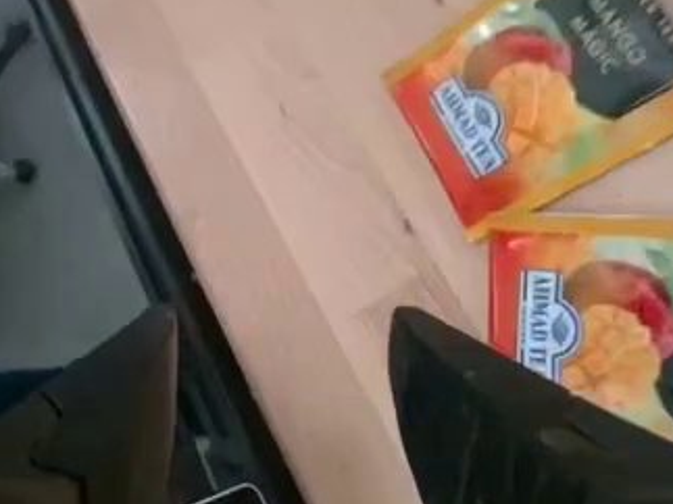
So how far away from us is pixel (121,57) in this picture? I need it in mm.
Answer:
about 312 mm
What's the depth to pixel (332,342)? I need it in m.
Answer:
about 0.253 m
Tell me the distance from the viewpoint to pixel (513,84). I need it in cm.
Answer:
about 21.3 cm
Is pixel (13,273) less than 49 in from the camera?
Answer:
no
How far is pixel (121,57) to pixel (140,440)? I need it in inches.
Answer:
about 10.7 in
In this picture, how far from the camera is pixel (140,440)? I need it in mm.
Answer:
about 80 mm
